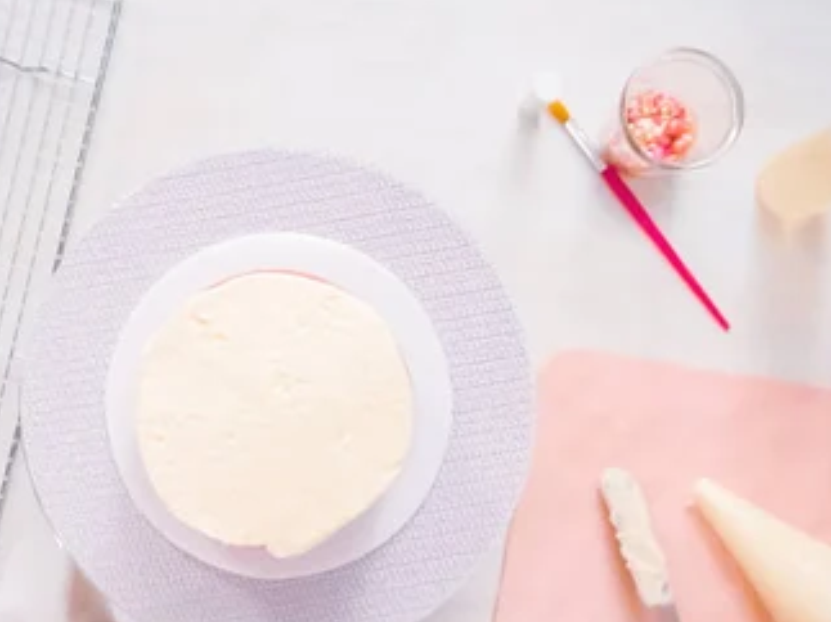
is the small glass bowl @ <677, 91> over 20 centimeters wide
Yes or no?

no

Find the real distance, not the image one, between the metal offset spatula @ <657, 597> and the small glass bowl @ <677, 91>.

30.1 centimeters

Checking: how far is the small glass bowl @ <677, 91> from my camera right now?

94.1 centimeters

